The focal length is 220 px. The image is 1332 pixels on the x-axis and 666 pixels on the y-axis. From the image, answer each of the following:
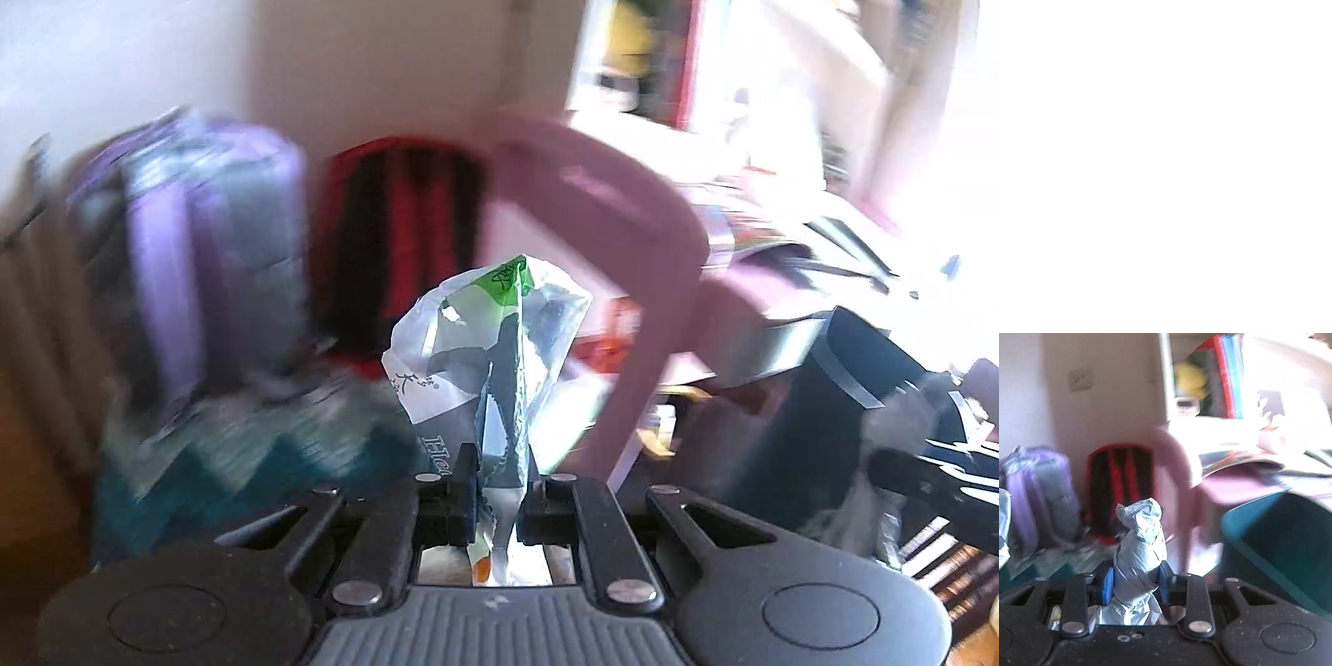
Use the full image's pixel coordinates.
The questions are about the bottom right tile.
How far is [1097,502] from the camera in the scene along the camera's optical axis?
2.674 feet

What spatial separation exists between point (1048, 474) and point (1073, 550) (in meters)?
0.318

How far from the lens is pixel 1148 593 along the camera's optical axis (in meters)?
0.123

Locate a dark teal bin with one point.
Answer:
[1298, 558]

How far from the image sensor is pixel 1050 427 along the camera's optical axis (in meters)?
0.755

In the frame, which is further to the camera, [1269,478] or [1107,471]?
[1107,471]

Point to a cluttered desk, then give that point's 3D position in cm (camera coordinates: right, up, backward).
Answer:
(1272, 465), at (22.9, 7.3, -41.7)

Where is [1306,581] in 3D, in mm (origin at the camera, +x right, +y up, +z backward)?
(279, -148, -329)

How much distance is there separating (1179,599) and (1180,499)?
0.360 metres

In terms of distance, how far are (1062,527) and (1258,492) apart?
0.692 meters

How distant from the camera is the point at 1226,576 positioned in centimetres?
26.2

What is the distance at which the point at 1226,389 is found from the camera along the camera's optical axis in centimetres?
60.7

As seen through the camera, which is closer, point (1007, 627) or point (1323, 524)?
point (1007, 627)

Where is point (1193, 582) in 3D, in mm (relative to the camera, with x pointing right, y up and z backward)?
(13, -36, -89)

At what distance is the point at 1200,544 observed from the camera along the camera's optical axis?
47.0 cm

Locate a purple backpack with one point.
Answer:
(1041, 494)

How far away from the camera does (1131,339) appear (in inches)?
26.53

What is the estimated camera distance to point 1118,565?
12.3 cm

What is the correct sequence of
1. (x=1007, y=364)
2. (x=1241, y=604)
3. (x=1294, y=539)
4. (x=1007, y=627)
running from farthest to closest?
(x=1007, y=364), (x=1294, y=539), (x=1241, y=604), (x=1007, y=627)

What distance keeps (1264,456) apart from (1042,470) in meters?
0.661
